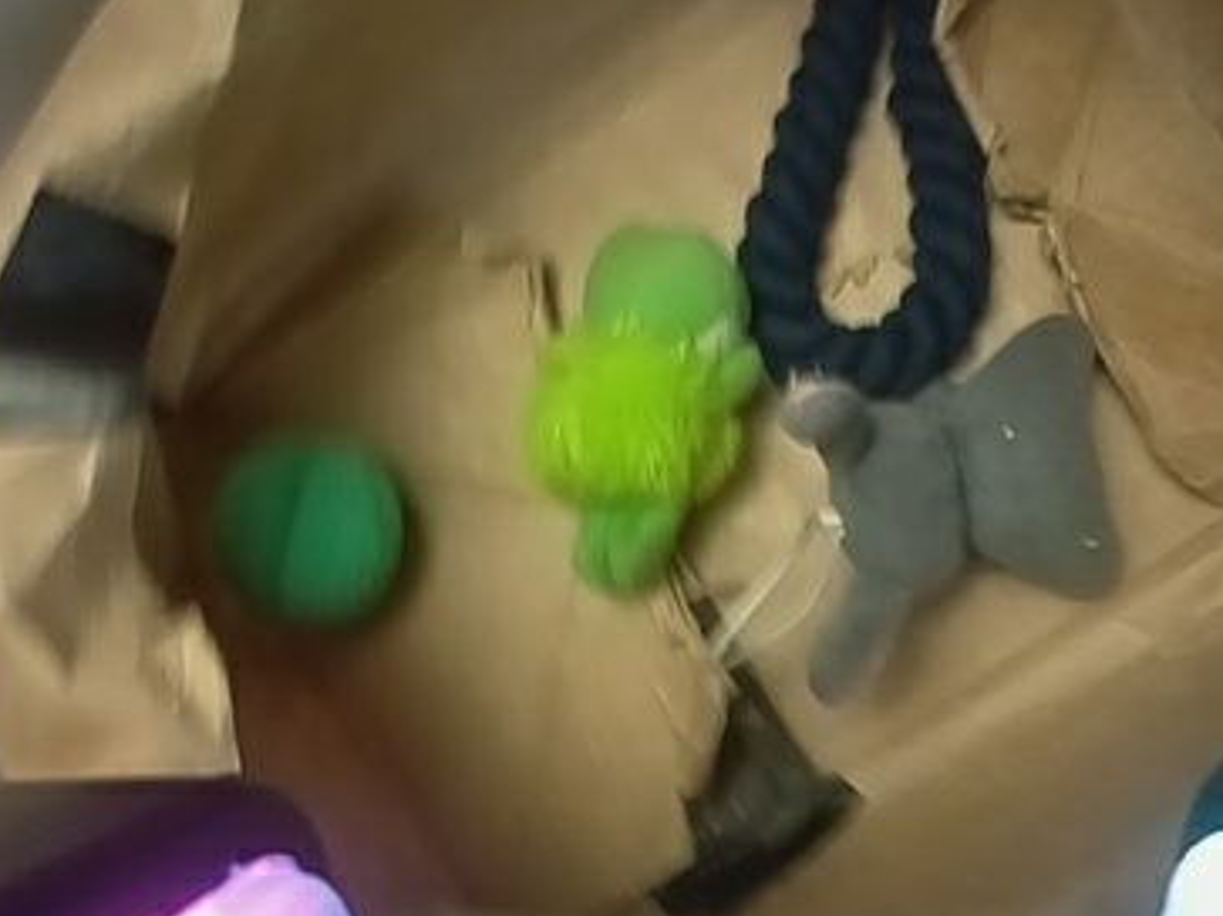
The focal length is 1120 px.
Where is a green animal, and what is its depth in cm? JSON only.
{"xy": [631, 429], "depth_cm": 22.8}
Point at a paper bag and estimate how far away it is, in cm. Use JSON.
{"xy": [476, 21], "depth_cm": 25.5}
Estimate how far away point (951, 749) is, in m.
0.247
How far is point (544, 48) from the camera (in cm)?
26.3
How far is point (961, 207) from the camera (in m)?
0.246
